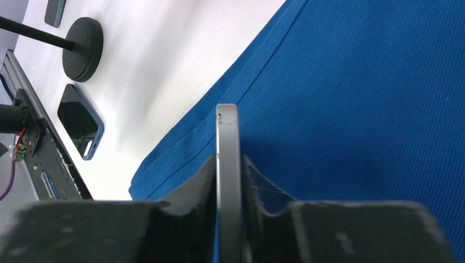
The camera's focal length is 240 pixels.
| the phone stand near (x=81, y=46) offset left or right of the gripper | left: 24.9cm |
| range to the phone stand | 39.2cm |
| fingertip advance needed to reach the blue cloth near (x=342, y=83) | 3.9cm |
| the blue cloth left/right of gripper | right |
